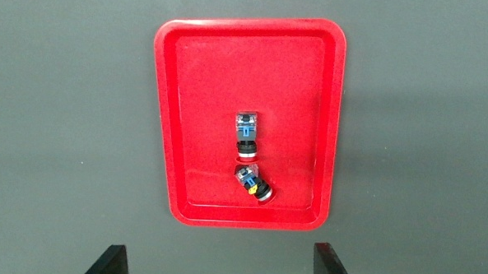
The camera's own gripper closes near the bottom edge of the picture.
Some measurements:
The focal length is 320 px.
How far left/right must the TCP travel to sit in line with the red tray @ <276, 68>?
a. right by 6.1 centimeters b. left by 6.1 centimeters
a
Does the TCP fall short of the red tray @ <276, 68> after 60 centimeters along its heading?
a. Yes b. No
b
